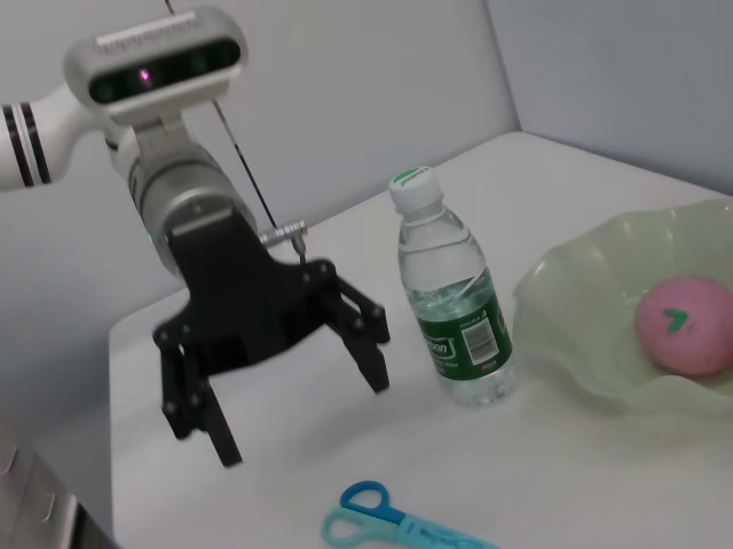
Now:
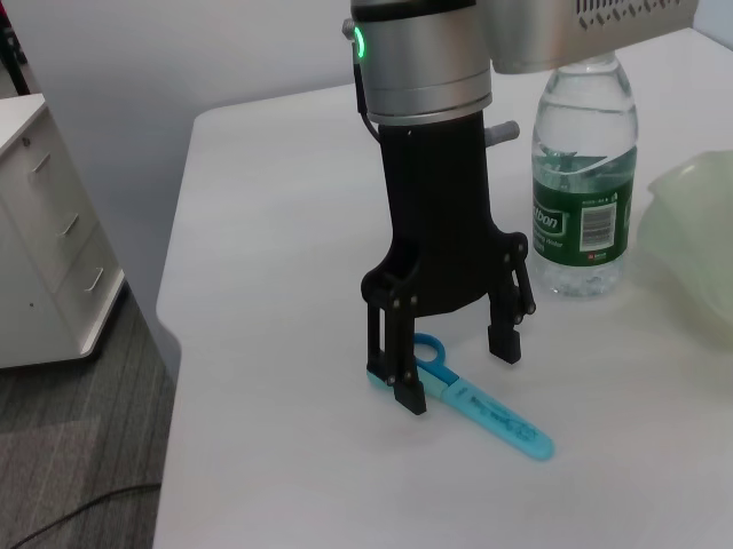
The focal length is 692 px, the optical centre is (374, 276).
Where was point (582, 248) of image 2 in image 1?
[474, 362]
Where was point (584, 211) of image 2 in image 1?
[464, 332]
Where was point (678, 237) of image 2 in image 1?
[551, 327]
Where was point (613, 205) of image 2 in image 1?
[485, 320]
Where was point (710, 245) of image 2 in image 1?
[581, 325]
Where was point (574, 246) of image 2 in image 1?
[467, 362]
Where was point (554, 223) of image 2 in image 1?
[445, 348]
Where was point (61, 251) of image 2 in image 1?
[7, 489]
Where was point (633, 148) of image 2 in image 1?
[486, 268]
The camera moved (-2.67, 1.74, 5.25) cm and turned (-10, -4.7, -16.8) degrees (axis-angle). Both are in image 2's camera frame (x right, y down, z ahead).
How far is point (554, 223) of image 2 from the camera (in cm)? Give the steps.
Same point in image 1: (445, 348)
Lens distortion: small
With the camera's turn undone = (445, 348) rotated by (10, 4.7, 16.8) degrees = (495, 255)
Shift in x = 495 - 554 = -59 px
Pixels from centre = 495 - 374 = 121 px
Depth = (focal length * move right - pixels from centre * move ahead) / shift = (692 * (-2.67) - 121 * 5.25) / (-59) = (-1847.64 - 635.25) / (-59) = -2482.89 / (-59) = 42.1 cm
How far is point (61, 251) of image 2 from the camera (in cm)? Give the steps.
Same point in image 1: (7, 489)
Lens distortion: small
With the camera's turn undone = (7, 489) rotated by (10, 4.7, 16.8) degrees = (58, 260)
Shift in y = 260 - 251 = 9 px, too small to triangulate
Estimated depth ~ 159.8 cm
